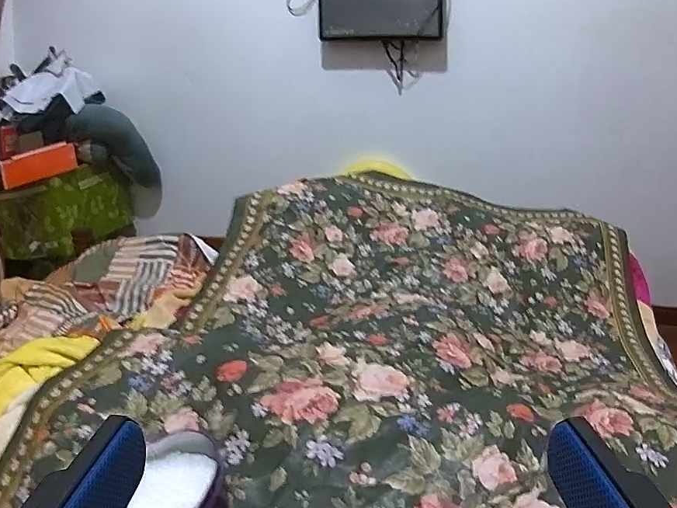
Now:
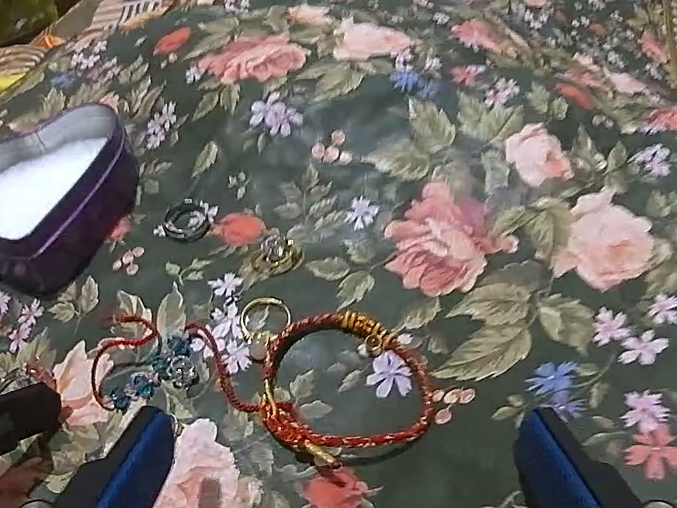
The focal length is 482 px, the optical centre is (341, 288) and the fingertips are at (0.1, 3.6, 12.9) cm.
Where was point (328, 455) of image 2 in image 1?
out of view
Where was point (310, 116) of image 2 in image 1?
[347, 453]
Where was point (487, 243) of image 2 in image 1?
out of view
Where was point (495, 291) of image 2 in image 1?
out of view
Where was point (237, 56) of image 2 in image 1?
[288, 397]
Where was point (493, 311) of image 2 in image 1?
out of view
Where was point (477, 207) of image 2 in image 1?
out of view
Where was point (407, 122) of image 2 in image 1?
[410, 454]
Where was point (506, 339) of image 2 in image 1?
out of view
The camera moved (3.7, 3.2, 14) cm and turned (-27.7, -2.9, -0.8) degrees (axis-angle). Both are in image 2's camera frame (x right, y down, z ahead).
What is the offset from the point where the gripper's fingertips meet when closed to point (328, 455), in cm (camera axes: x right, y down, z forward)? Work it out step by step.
In image 1: out of view, so can't triangulate
Depth ≈ 13.1 cm
Right of the camera ≈ -0.4 cm
Down from the camera ≈ 4.8 cm
Offset = (right, down, depth) - fingertips = (-0.4, 4.8, 13.1) - (0.1, 3.6, 12.9) = (-0.5, 1.2, 0.2) cm
If I closed now, would that point be between the fingertips? maybe
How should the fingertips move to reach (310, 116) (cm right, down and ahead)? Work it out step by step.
In image 1: (347, 453)
Lens distortion: too large to triangulate
Depth ≈ 22.2 cm
Right of the camera ≈ -1.5 cm
Down from the camera ≈ -8.3 cm
Offset = (right, down, depth) - fingertips = (-1.5, -8.3, 22.2) - (0.1, 3.6, 12.9) = (-1.6, -11.9, 9.3) cm
If I closed now, would that point be between the fingertips? no
